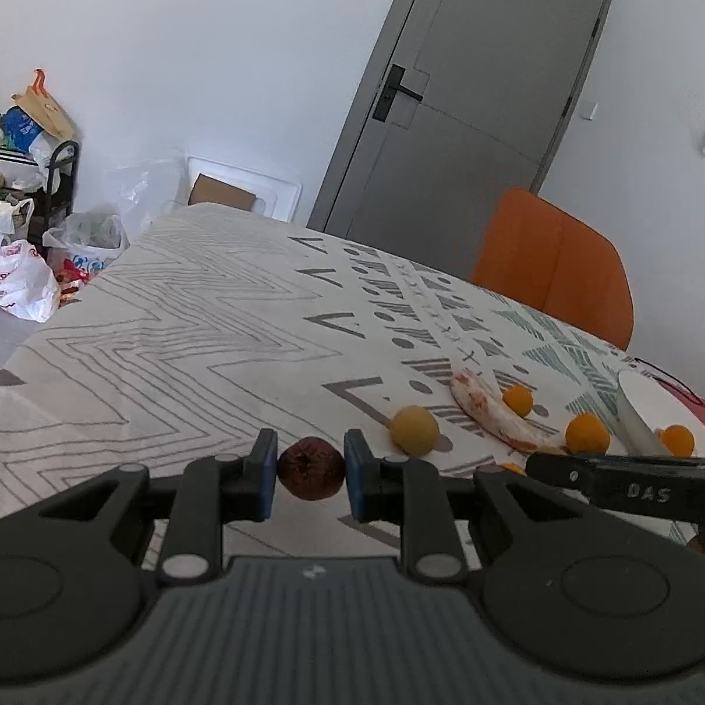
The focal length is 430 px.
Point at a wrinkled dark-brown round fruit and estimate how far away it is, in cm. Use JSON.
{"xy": [312, 470], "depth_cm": 12.8}
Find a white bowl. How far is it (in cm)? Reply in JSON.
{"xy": [655, 406], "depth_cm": 37.8}
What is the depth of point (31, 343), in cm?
18.9
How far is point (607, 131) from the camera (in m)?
1.215
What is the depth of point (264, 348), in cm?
25.7
